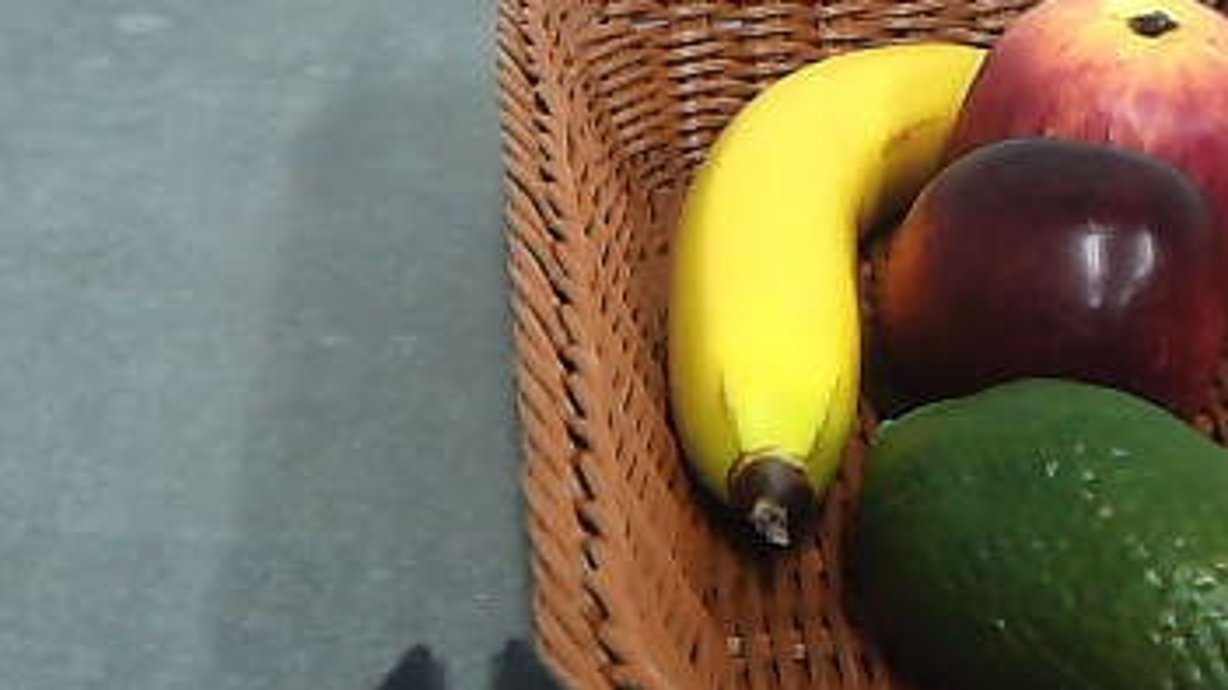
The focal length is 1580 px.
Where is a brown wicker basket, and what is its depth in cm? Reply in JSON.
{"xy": [558, 380], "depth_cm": 25.8}
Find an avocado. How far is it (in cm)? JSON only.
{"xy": [1110, 572], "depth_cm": 22.9}
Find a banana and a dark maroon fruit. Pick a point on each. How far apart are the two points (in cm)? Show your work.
Banana: at (778, 274), depth ~ 30.9 cm
Dark maroon fruit: at (1047, 267), depth ~ 29.0 cm
Difference in the image plane ~ 4.5 cm
Depth difference = 30.9 - 29.0 = 1.9 cm
Total distance = sqrt(difference in the image plane**2 + depth difference**2) = sqrt(4.5**2 + 1.9**2) = 4.9 cm
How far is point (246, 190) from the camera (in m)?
0.443
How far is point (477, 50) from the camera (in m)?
0.525
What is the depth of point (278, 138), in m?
0.471
